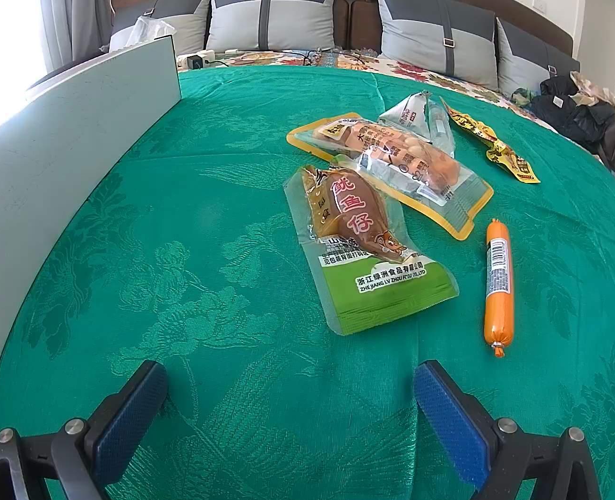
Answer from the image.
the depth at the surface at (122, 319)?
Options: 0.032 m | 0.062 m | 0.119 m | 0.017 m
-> 0.119 m
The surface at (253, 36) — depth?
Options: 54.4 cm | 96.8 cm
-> 96.8 cm
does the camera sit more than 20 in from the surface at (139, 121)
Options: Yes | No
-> No
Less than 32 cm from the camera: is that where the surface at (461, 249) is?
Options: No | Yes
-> Yes
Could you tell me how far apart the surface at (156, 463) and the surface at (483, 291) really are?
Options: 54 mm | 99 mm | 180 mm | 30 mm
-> 180 mm
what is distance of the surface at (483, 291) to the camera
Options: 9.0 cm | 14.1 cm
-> 14.1 cm
